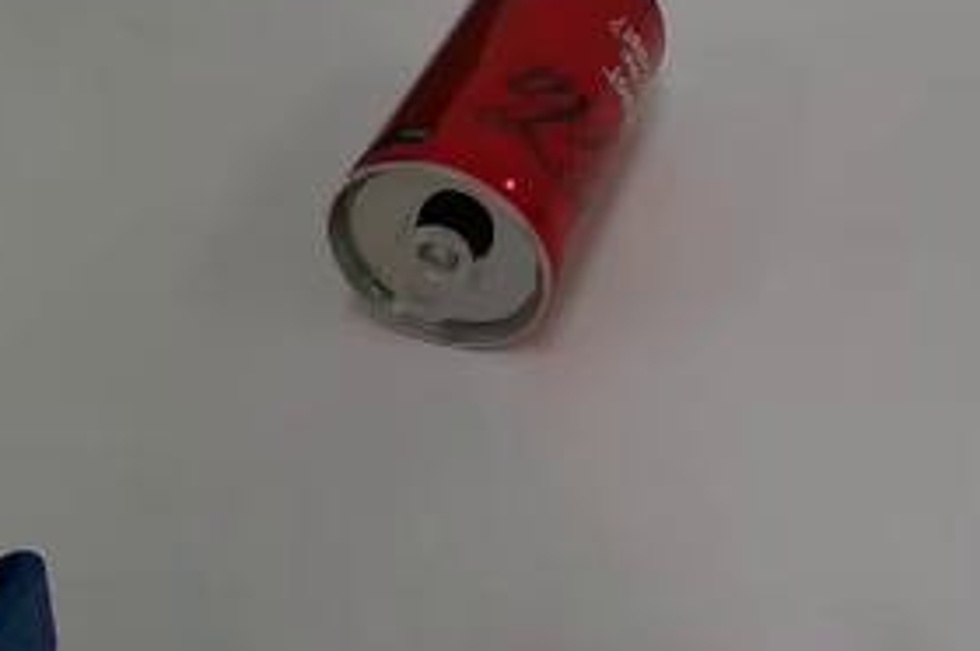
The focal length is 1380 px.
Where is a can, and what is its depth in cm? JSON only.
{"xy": [477, 197], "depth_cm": 29.2}
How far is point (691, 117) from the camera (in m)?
0.383
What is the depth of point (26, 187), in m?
0.371
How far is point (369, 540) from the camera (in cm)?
27.5
